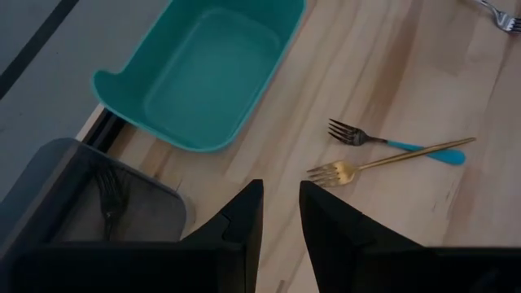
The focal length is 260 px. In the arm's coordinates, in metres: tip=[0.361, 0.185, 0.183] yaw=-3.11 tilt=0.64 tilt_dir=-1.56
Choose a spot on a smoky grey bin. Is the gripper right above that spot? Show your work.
Smoky grey bin: pixel (49, 195)
Spot straight below the gripper: (269, 215)
Offset right in the picture ≈ -0.207 m
Offset up in the picture ≈ 0.015 m
Picture right, in the arm's axes = (cos(yaw), sin(yaw)) = (cos(-3.11), sin(-3.11)) = (-1.000, -0.032)
Picture up, in the arm's axes = (-sin(yaw), cos(yaw)) = (0.032, -1.000)
Move = offset right × picture right + offset up × picture up = -0.207 × (-1.000, -0.032) + 0.015 × (0.032, -1.000) = (0.207, -0.008) m
Target = tip + move = (0.361, 0.185) + (0.207, -0.008) = (0.568, 0.177) m
Length of the move = √(0.207² + (-0.008)²) = 0.207 m
Lined up (within 0.02 m)? 0.207 ≥ 0.02, so no
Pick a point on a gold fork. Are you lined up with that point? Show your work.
Gold fork: pixel (366, 165)
Spot straight below the gripper: (269, 215)
Offset right in the picture ≈ 0.114 m
Offset up in the picture ≈ 0.056 m
Picture right, in the arm's axes = (cos(yaw), sin(yaw)) = (cos(-3.11), sin(-3.11)) = (-1.000, -0.032)
Picture up, in the arm's axes = (-sin(yaw), cos(yaw)) = (0.032, -1.000)
Move = offset right × picture right + offset up × picture up = 0.114 × (-1.000, -0.032) + 0.056 × (0.032, -1.000) = (-0.112, -0.060) m
Target = tip + move = (0.361, 0.185) + (-0.112, -0.060) = (0.249, 0.125) m
Length of the move = √((-0.112)² + (-0.060)²) = 0.127 m
Lined up (within 0.02 m)? 0.127 ≥ 0.02, so no
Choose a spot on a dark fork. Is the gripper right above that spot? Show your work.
Dark fork: pixel (110, 195)
Spot straight below the gripper: (269, 215)
Offset right in the picture ≈ -0.172 m
Offset up in the picture ≈ 0.019 m
Picture right, in the arm's axes = (cos(yaw), sin(yaw)) = (cos(-3.11), sin(-3.11)) = (-1.000, -0.032)
Picture up, in the arm's axes = (-sin(yaw), cos(yaw)) = (0.032, -1.000)
Move = offset right × picture right + offset up × picture up = -0.172 × (-1.000, -0.032) + 0.019 × (0.032, -1.000) = (0.173, -0.013) m
Target = tip + move = (0.361, 0.185) + (0.173, -0.013) = (0.534, 0.172) m
Length of the move = √(0.173² + (-0.013)²) = 0.173 m
Lined up (within 0.02 m)? 0.173 ≥ 0.02, so no
